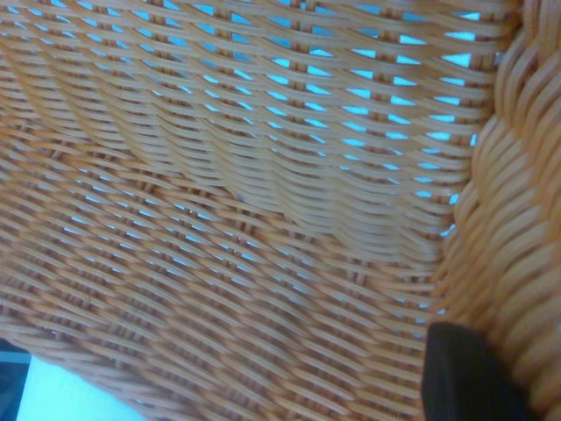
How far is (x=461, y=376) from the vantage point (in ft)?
0.317

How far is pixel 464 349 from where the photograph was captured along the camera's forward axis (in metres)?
0.104

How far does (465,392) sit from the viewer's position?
9.2 cm

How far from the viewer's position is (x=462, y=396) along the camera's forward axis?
90 mm

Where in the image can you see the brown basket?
(220,219)

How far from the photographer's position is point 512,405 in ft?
0.288

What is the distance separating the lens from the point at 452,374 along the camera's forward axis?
0.098m
